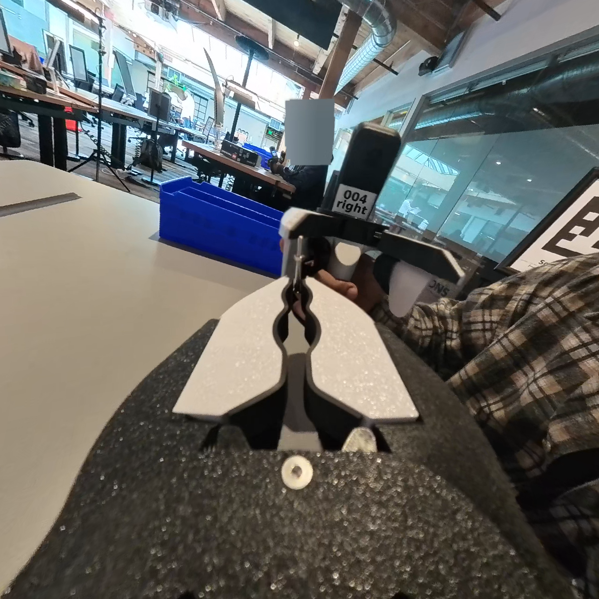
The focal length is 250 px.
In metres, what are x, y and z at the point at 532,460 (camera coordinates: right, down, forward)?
(0.254, 0.176, 0.275)

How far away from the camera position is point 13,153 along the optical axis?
8.187 ft

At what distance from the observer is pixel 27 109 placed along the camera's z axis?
1.716 m

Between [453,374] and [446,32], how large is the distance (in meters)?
4.709

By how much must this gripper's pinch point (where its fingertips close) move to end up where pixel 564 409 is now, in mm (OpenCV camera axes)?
(261, 118, 103)

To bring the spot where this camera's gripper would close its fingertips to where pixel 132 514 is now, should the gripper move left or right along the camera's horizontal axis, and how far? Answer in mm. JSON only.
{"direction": "left", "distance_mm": 28}

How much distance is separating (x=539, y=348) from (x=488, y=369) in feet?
0.206

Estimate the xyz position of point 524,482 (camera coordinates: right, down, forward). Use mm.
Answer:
(238, 193, 266)

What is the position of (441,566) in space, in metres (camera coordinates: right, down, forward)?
(0.022, 0.041, 0.039)

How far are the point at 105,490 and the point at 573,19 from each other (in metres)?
3.296

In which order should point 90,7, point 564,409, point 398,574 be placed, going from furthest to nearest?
point 90,7, point 564,409, point 398,574

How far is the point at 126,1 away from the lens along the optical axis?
4.762 m

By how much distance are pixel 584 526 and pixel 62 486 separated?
408mm

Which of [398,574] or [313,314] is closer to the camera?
[398,574]

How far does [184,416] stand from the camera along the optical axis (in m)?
0.063

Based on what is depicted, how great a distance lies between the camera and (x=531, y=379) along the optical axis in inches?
11.52

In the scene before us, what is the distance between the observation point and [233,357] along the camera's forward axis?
3.12 inches

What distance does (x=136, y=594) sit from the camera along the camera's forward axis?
0.036 m

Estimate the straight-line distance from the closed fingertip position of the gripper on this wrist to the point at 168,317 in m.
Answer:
0.247

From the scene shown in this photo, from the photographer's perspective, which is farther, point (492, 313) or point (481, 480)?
point (492, 313)

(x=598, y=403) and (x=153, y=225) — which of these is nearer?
(x=598, y=403)

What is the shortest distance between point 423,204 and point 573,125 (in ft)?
4.415

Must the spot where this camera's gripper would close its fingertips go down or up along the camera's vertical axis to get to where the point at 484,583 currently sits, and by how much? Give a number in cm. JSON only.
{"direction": "down", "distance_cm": 5.2}

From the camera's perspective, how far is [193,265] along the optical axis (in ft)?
1.537

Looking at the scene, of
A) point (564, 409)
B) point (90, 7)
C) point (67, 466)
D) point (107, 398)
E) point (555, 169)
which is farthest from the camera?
point (90, 7)

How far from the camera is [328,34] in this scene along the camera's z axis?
3220 mm

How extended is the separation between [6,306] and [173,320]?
14.9 cm
